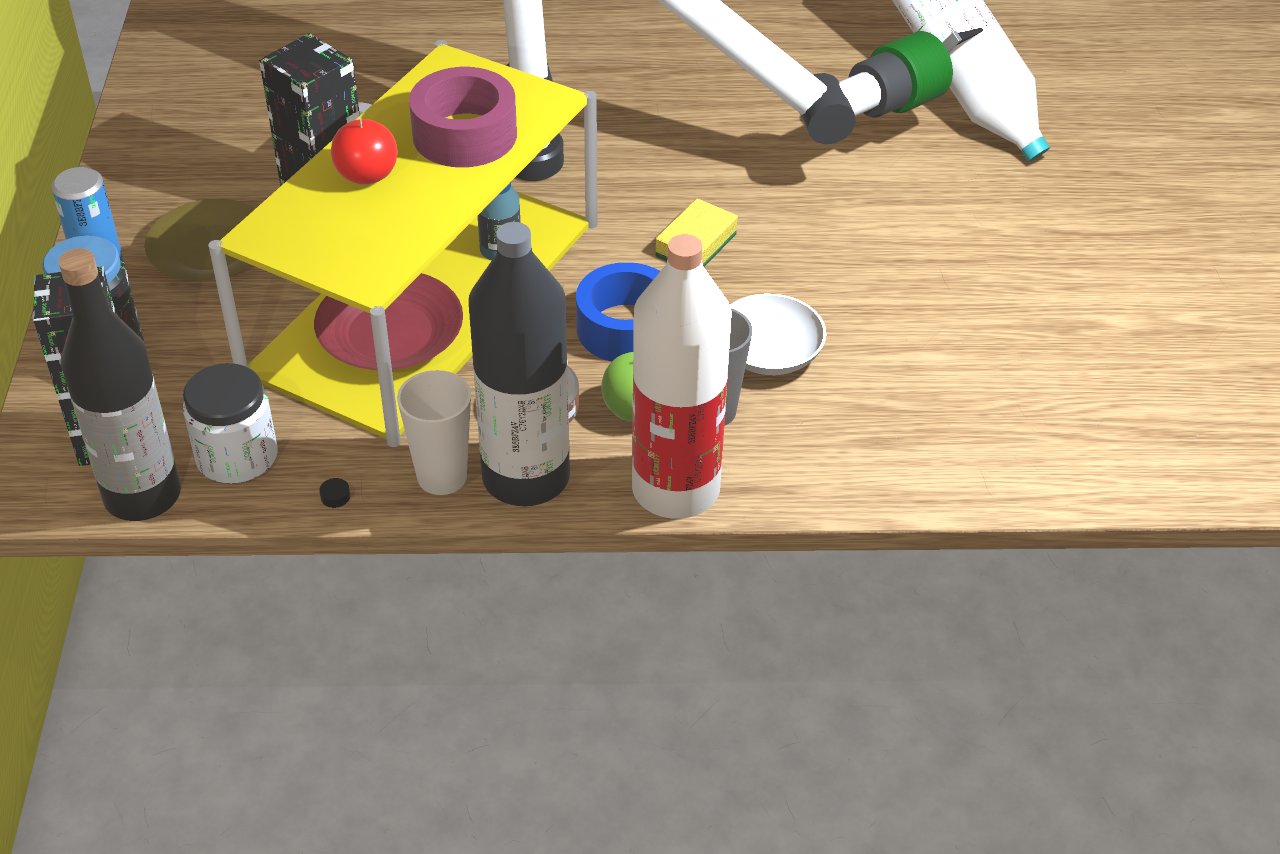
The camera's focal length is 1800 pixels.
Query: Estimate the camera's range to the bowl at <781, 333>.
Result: 1.94 m
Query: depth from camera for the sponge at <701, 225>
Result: 2.03 m
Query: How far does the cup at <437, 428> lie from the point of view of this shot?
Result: 1.70 m
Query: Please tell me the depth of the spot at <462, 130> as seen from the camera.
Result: 1.82 m
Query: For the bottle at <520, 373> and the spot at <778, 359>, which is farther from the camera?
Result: The spot at <778, 359>
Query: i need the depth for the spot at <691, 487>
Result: 1.73 m
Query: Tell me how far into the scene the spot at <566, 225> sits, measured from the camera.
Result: 2.05 m
